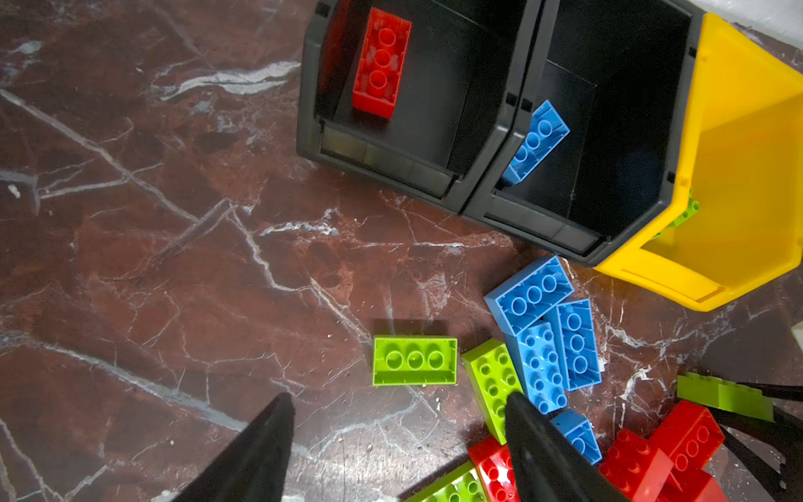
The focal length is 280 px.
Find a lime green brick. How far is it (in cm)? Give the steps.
Position in the image: (486, 361)
Edges: (478, 399), (519, 383)
Apparent size = sqrt((519 - 478)^2 + (399 - 383)^2) = 44 px
Real size: about 3.4 cm
Distance from the camera = focal length * real size / apparent size = 280 * 3.4 / 44 = 21.6 cm
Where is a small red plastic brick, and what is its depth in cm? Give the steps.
Position in the image: (377, 79)
Edges: (360, 58), (402, 68)
Apparent size = sqrt((402 - 360)^2 + (68 - 58)^2) = 43 px
Real size: about 3.2 cm
Distance from the camera = focal length * real size / apparent size = 280 * 3.2 / 43 = 20.8 cm
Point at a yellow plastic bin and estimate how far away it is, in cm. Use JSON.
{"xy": [712, 258], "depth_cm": 24.2}
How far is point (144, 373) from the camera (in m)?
0.19
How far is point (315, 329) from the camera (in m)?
0.21
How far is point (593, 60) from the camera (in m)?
0.25
